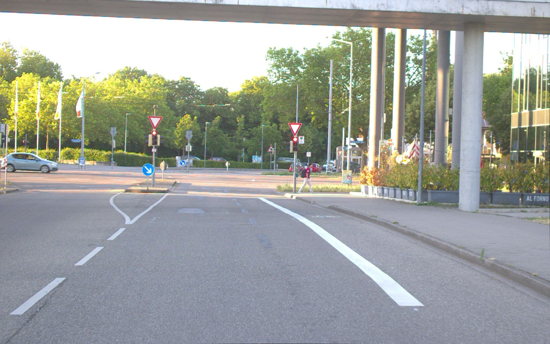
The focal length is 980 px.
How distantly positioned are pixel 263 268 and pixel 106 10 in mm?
17626

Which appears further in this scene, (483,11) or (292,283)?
(483,11)

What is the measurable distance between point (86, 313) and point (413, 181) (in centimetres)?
2935

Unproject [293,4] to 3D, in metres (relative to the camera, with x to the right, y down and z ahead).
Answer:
(0.55, -4.47, 26.93)

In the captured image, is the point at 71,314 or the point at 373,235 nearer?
the point at 71,314

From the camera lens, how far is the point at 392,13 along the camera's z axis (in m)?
27.9

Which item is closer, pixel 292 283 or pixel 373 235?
pixel 292 283

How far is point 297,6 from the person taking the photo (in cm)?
2710

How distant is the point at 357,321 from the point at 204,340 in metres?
1.60

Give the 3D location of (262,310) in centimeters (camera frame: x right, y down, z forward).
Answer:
(-11, 139, 964)

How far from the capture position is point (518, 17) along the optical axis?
27.9 metres

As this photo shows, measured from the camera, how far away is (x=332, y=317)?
30.7 ft

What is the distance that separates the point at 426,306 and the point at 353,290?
1395 millimetres

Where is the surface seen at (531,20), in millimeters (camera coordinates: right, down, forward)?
(7512, -4272, 28567)

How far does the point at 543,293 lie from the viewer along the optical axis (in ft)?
35.9

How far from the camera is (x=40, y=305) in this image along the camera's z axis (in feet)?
32.2

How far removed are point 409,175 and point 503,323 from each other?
96.1 feet

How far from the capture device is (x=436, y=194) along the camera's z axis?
34.6m

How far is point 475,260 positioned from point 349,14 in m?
15.0

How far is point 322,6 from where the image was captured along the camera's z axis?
1063 inches

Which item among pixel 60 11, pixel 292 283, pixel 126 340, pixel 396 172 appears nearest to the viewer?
pixel 126 340

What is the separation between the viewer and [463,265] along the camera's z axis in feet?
45.1

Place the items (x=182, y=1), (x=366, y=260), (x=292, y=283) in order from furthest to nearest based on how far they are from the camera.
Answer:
(x=182, y=1), (x=366, y=260), (x=292, y=283)
